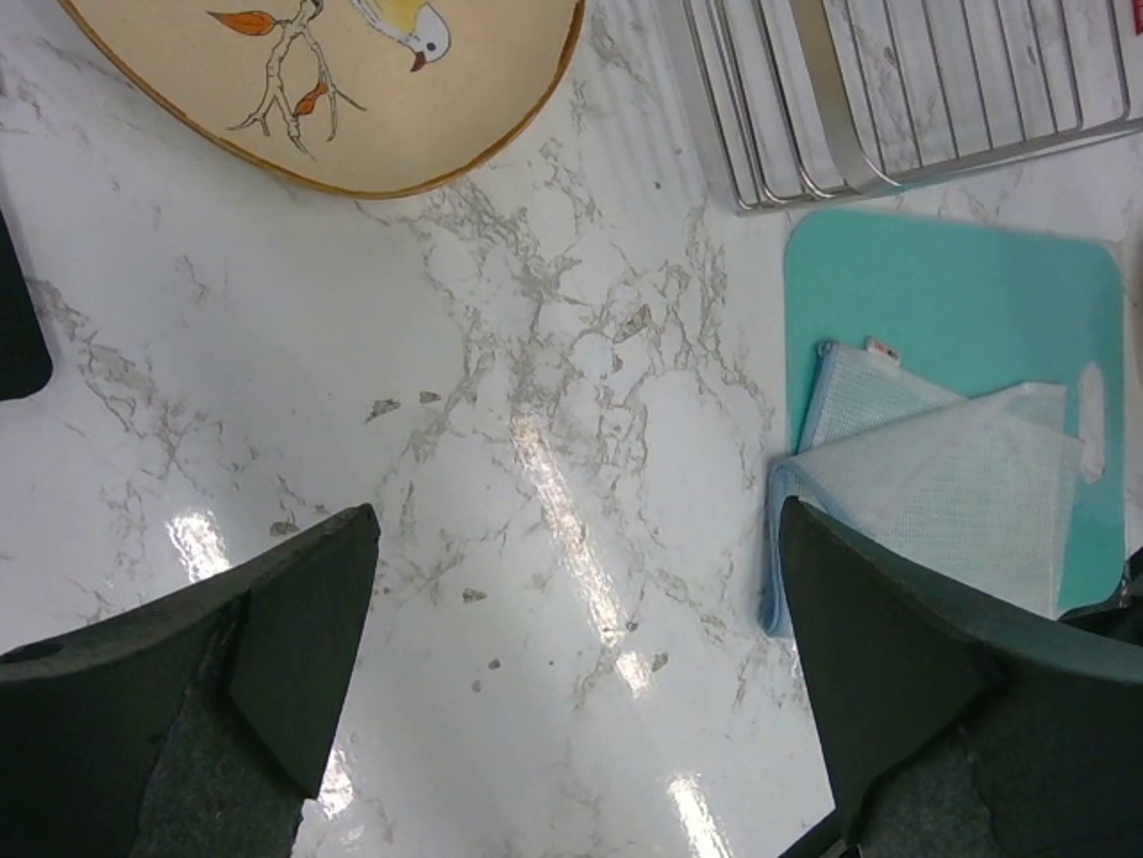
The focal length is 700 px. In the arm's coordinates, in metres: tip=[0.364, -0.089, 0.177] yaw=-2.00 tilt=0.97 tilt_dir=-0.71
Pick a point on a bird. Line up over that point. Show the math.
Bird: at (415, 25)
Spot straight below the gripper: (436, 487)
Gap right in the image ≈ -0.013 m
Gap up in the image ≈ 0.193 m
Image right, in the arm's axes = (cos(yaw), sin(yaw)) = (cos(-2.00), sin(-2.00)) = (-0.416, -0.909)
Image up, in the arm's axes = (-sin(yaw), cos(yaw)) = (0.909, -0.416)
Move = gap right · image right + gap up · image up = -0.013 · (-0.416, -0.909) + 0.193 · (0.909, -0.416) = (0.181, -0.068) m
Target = tip + move = (0.364, -0.089) + (0.181, -0.068) = (0.545, -0.157) m
Length of the move = √(0.181² + (-0.068)²) = 0.193 m
Lined up before moving (within 0.02 m)? 0.193 ≥ 0.02, so no
